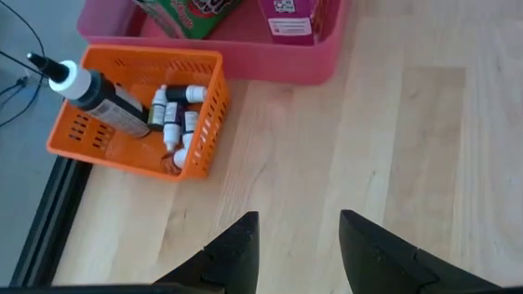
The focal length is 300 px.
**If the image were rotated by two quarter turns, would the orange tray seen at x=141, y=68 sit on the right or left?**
right

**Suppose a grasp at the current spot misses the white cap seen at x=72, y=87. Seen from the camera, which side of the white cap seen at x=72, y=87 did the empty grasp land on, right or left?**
right

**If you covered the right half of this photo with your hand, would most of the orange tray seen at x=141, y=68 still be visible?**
yes

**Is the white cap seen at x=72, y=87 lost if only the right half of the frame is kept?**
yes

